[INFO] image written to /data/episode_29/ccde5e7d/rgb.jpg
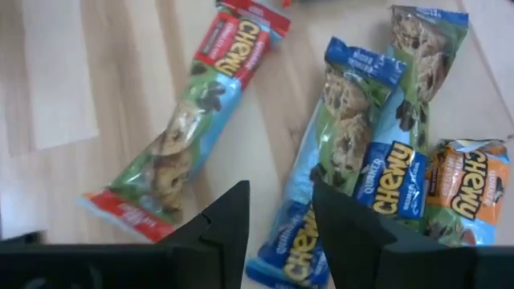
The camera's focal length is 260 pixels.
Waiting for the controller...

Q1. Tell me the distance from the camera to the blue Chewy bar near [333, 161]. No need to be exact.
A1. ~0.12 m

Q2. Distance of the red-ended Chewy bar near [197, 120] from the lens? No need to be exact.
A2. ~0.12 m

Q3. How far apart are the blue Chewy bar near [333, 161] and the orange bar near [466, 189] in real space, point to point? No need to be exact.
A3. ~0.06 m

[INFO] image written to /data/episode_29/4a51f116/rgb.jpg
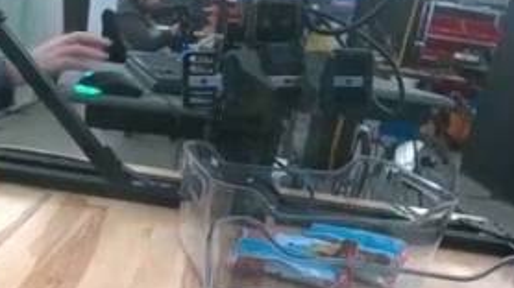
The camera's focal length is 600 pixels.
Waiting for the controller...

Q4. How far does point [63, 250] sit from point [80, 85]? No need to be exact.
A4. ~0.59 m

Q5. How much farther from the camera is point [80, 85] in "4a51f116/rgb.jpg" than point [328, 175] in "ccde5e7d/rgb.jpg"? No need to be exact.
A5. 1.00 m

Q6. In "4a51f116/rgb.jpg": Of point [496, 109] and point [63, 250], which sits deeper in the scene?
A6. point [496, 109]

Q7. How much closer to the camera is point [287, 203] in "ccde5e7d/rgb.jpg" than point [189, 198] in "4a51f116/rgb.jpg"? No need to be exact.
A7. 0.52 m

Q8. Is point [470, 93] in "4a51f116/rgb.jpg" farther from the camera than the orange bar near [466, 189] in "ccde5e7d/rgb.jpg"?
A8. yep

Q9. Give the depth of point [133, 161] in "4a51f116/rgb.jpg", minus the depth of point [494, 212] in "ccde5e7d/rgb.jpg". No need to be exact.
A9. 0.75 m

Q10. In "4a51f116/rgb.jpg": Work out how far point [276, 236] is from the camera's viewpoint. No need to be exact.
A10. ~0.56 m

